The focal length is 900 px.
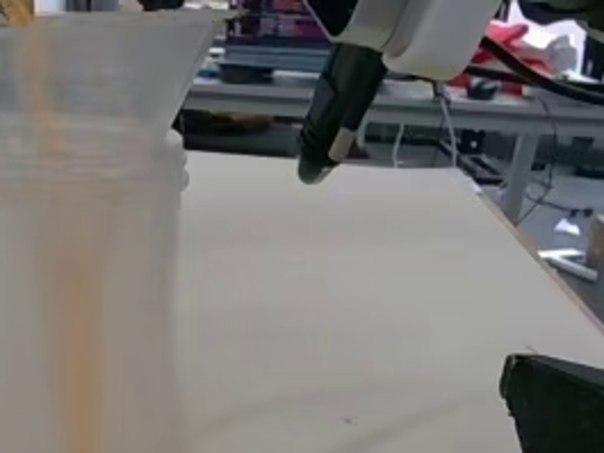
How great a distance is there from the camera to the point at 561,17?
341mm

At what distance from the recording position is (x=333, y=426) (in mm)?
348

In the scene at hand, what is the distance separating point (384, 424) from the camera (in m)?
0.35

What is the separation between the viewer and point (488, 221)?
655mm

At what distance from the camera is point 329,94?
0.22 meters

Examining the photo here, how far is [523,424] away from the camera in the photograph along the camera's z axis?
0.10 m

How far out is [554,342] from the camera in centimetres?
45.6

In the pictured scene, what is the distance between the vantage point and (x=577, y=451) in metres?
0.09
